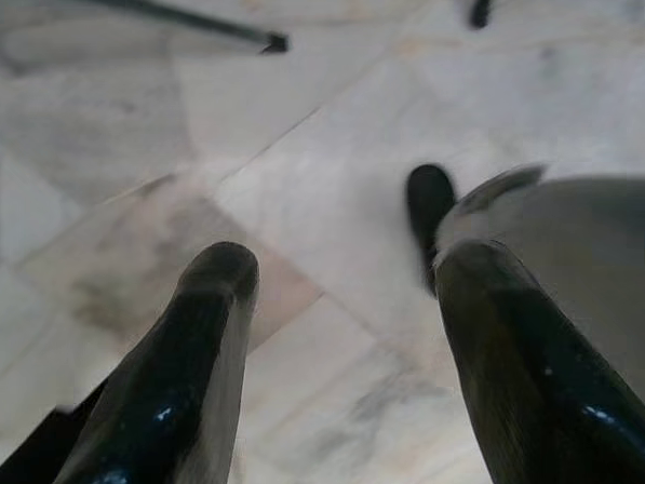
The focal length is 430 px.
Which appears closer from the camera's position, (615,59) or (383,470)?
(615,59)

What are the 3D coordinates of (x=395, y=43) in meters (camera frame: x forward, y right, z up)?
(0.572, 0.096, 0.258)

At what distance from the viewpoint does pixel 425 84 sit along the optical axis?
1.896ft

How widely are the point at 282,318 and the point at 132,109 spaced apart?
36.3cm

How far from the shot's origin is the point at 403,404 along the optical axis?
2.073 feet

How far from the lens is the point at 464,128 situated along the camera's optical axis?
58.2 cm

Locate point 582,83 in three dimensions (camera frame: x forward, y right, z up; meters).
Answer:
(0.564, 0.334, 0.203)

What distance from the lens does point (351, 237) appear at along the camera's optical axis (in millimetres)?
613

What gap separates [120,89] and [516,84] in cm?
53.6

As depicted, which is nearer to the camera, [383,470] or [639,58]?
[639,58]

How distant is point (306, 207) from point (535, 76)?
34.4 centimetres

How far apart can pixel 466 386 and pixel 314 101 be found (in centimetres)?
55.1

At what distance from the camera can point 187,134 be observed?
0.608 m

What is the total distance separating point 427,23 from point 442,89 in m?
0.085

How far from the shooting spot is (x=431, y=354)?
619 millimetres

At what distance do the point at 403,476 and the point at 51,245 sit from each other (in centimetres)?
64.0

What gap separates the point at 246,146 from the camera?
1.984 ft

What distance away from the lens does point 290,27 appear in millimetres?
577

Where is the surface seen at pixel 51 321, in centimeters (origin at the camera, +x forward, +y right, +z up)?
(67.6, -42.8, -12.6)

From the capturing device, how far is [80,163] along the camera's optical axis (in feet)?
2.062
